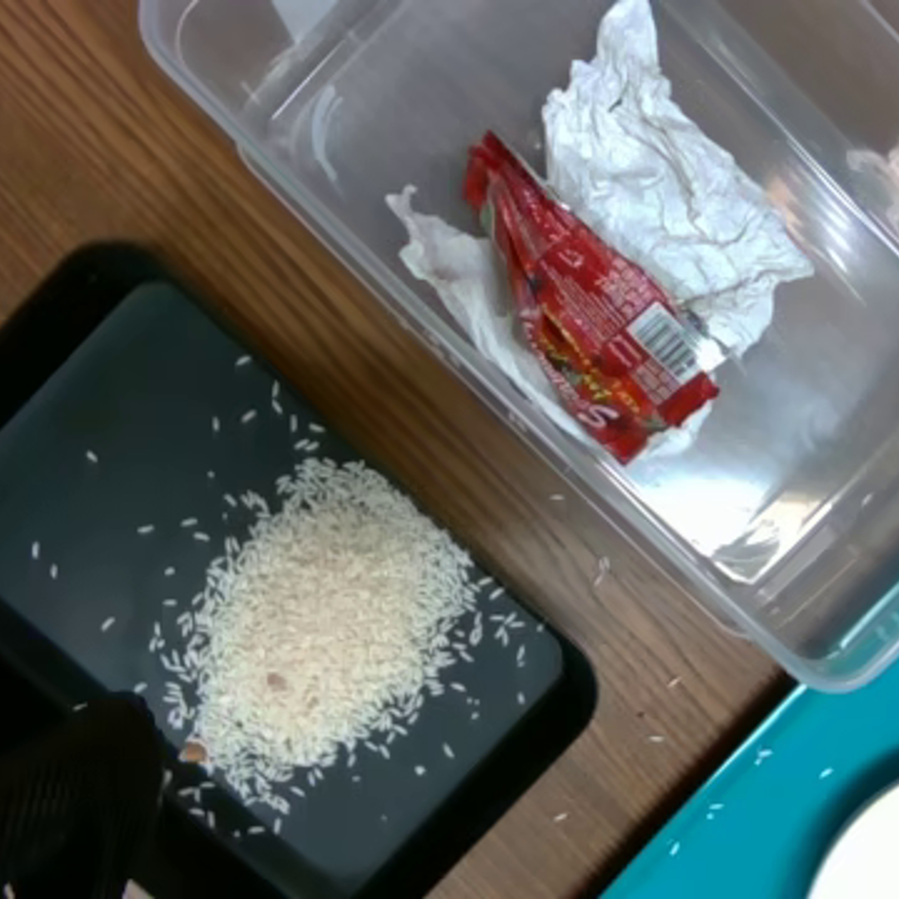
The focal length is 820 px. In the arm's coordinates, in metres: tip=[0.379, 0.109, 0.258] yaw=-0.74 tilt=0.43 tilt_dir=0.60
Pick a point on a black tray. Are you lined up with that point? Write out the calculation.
Black tray: pixel (61, 450)
Going straight down, the gripper lands at: (486, 506)
Gap right in the image ≈ -0.179 m
Gap up in the image ≈ 0.024 m
Image right, in the arm's axes = (cos(yaw), sin(yaw)) = (cos(-0.74), sin(-0.74)) = (0.738, -0.674)
Image up, in the arm's axes = (-sin(yaw), cos(yaw)) = (0.674, 0.738)
Move = gap right * image right + gap up * image up = -0.179 * (0.738, -0.674) + 0.024 * (0.674, 0.738) = (-0.116, 0.138) m
New position = tip + move = (0.379, 0.109) + (-0.116, 0.138) = (0.263, 0.247) m
Length of the move = sqrt((-0.116)^2 + 0.138^2) = 0.180 m
Lined up (within 0.02 m)? 0.180 >= 0.02, so no
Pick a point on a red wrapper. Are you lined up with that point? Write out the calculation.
Red wrapper: pixel (610, 335)
Going straight down, the gripper lands at: (486, 506)
Gap right in the image ≈ 0.046 m
Gap up in the image ≈ 0.071 m
Image right, in the arm's axes = (cos(yaw), sin(yaw)) = (cos(-0.74), sin(-0.74)) = (0.738, -0.674)
Image up, in the arm's axes = (-sin(yaw), cos(yaw)) = (0.674, 0.738)
Move = gap right * image right + gap up * image up = 0.046 * (0.738, -0.674) + 0.071 * (0.674, 0.738) = (0.082, 0.021) m
New position = tip + move = (0.379, 0.109) + (0.082, 0.021) = (0.461, 0.130) m
Length of the move = sqrt(0.082^2 + 0.021^2) = 0.085 m
Lined up (within 0.02 m)? 0.085 >= 0.02, so no
